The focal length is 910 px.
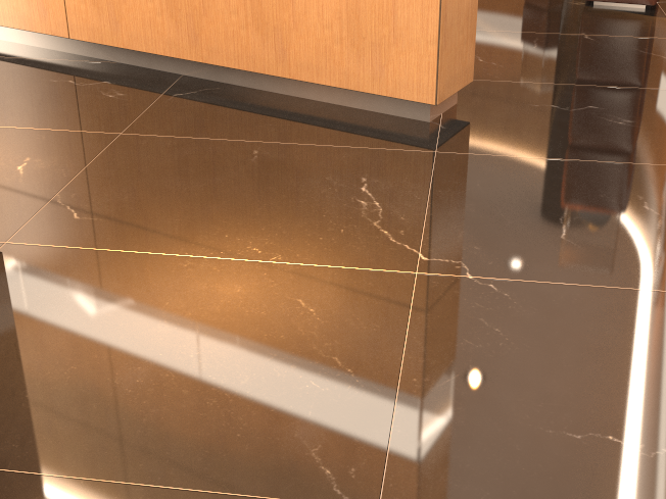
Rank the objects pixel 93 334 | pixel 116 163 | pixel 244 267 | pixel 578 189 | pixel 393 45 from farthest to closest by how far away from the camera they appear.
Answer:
pixel 393 45 > pixel 116 163 > pixel 578 189 > pixel 244 267 > pixel 93 334

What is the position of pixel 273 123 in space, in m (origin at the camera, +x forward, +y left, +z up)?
(3.94, 0.26, 0.55)

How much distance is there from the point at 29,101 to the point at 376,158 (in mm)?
1732

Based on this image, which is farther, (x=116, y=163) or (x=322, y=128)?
(x=322, y=128)

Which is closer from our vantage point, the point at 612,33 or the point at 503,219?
the point at 503,219

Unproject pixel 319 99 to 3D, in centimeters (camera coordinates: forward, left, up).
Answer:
(421, 6, 70)

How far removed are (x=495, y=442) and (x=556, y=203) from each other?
4.41 feet

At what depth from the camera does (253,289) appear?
2.70 meters

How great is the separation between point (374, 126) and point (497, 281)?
54.3 inches

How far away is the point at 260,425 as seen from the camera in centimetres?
216

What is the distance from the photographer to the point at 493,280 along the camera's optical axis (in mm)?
2738

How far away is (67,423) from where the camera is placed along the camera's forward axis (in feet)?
7.11

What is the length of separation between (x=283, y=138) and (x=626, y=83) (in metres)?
1.84

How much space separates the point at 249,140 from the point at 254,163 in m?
0.26

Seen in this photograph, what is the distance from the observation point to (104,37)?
184 inches

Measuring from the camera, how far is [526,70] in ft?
15.2

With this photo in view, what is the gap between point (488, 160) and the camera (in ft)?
11.7

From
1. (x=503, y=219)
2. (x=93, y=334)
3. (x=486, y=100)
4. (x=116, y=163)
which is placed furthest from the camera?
(x=486, y=100)

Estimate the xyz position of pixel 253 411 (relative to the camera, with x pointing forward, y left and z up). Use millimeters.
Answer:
(2198, 188, -386)

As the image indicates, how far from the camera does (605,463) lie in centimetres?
203

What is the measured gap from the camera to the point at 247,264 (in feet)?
9.30

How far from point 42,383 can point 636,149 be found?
2508 mm

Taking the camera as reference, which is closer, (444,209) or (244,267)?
(244,267)
